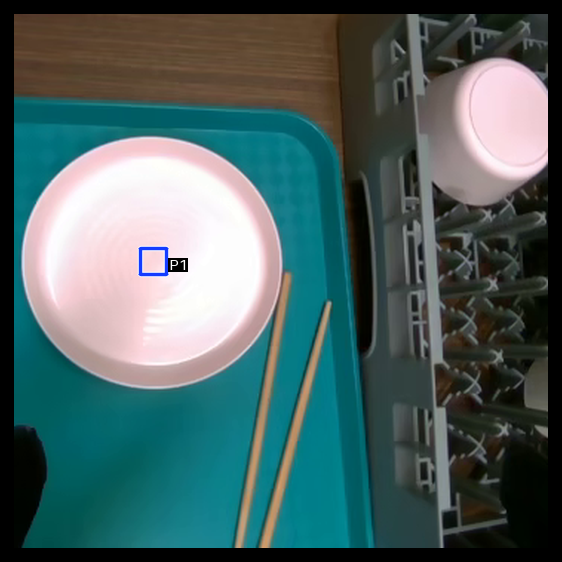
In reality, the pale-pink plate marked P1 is 18.8 cm wide.
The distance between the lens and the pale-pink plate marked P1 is 36.9 cm.
